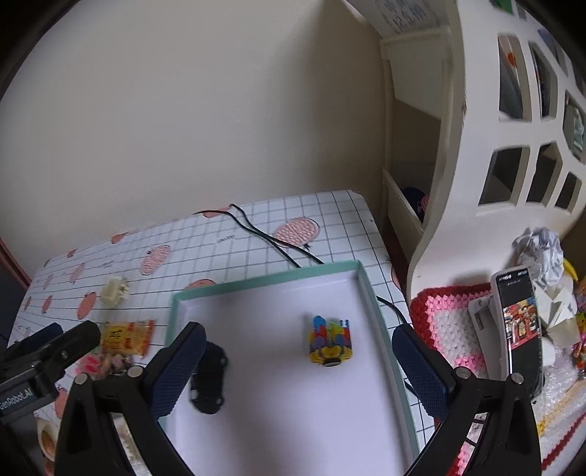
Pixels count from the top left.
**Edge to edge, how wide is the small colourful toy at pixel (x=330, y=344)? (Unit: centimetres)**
About 3.5 centimetres.

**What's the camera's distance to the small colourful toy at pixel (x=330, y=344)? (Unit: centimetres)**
About 17.5 centimetres.

